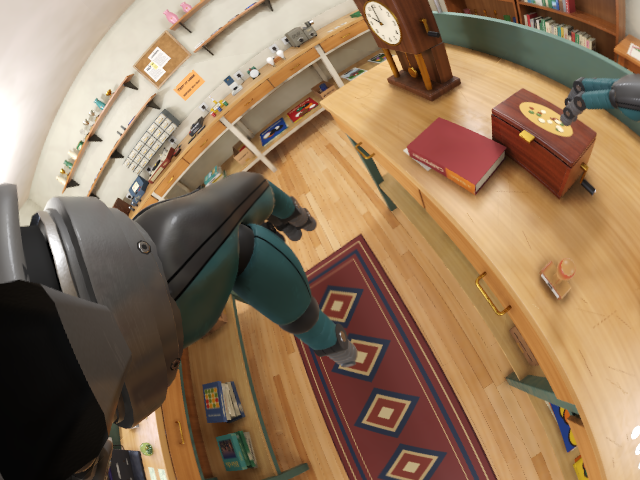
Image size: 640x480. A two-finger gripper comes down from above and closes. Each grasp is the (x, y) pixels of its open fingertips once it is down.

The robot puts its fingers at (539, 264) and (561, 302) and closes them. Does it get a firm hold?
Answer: No

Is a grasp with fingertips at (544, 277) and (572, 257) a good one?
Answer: Yes

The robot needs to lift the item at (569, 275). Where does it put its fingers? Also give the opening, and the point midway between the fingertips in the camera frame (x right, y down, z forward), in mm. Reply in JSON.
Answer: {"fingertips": [[552, 260], [571, 286]], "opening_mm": 52, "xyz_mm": [359, 50, 232]}

